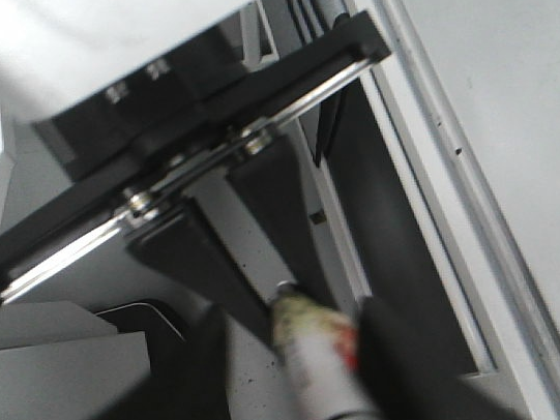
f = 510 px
Are the camera and the spot at (81, 282) separated by more than 80cm? Reply YES or NO.
Answer:
YES
the depth at the spot at (230, 0) in centimeters? A rough figure will do.
Answer:
The photo places the spot at (230, 0) at a depth of 9cm.
Need depth of the spot at (446, 142) from the camera. Report lengths in centimeters. A rough figure will do.
Answer:
The estimated depth of the spot at (446, 142) from the camera is 28cm.
